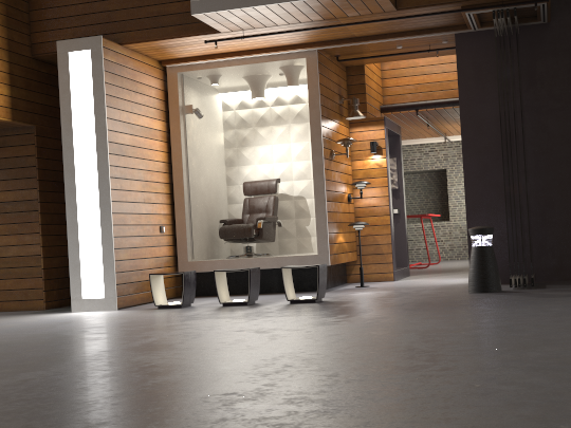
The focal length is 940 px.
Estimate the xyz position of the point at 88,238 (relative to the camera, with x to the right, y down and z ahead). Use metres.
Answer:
(-2.22, 0.27, 10.53)

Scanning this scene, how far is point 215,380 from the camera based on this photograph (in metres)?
4.63

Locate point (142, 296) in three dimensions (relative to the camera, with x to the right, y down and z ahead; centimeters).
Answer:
(-170, 98, 1109)

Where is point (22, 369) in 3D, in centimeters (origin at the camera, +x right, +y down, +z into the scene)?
(-157, 93, 557)

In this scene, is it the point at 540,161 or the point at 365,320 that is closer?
the point at 365,320

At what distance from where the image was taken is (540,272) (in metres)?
11.0

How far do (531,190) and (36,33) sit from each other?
6197 mm

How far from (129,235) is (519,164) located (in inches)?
178

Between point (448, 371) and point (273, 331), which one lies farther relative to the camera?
point (273, 331)

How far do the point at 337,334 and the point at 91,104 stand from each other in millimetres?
5219

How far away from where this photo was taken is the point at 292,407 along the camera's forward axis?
12.4ft

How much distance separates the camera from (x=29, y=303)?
1128 centimetres

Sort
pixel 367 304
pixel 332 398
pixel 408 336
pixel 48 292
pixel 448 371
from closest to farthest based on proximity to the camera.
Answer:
pixel 332 398
pixel 448 371
pixel 408 336
pixel 367 304
pixel 48 292

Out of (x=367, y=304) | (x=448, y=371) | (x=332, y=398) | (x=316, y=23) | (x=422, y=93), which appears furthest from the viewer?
(x=422, y=93)

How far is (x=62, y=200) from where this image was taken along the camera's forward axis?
1179 cm

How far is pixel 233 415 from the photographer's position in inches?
145

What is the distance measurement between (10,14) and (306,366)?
7.48 metres

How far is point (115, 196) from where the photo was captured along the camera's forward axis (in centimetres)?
1059

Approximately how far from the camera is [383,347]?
5.60 meters

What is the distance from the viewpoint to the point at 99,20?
11058 millimetres

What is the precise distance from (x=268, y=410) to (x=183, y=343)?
2.80m

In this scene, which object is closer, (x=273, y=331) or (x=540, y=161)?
(x=273, y=331)

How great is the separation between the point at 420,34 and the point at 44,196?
16.1 feet
